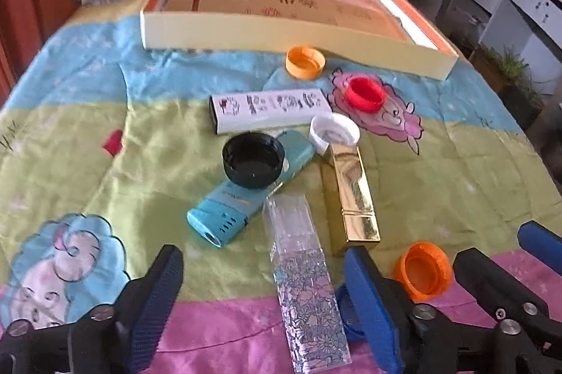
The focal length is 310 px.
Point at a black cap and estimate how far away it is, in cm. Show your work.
Pixel: (254, 158)
Opposite edges: (222, 160), (284, 160)
Apparent size = 284 - 222 = 62 px
Physical size ~ 3.0 cm
Distance = focal length * physical size / apparent size = 310 * 3.0 / 62 = 15.0 cm
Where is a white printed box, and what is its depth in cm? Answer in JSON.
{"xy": [269, 108], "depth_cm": 19.0}
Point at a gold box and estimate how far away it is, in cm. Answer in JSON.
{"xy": [349, 197], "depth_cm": 14.8}
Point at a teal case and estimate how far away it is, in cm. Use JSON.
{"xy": [242, 202], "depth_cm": 14.7}
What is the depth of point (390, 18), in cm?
34.6
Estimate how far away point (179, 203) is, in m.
0.150
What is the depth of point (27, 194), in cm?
13.5
